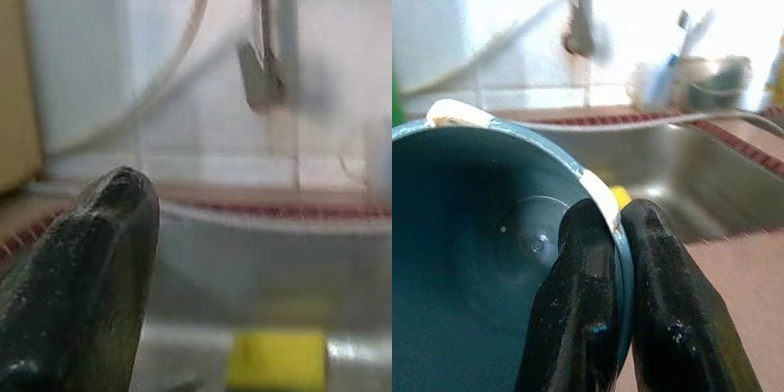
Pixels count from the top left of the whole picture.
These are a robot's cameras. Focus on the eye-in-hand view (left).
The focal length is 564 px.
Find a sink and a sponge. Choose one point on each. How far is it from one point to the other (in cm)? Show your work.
Sink: at (211, 377), depth ≈ 56.2 cm
Sponge: at (274, 363), depth ≈ 54.0 cm
Gap across the image ≈ 6.5 cm
Depth gap = 56.2 − 54.0 = 2.2 cm
Distance = √(gap across the image² + depth gap²) = √(6.5² + 2.2²) = 6.9 cm
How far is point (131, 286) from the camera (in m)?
0.081
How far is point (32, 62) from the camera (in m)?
0.674
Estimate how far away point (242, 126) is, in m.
0.633
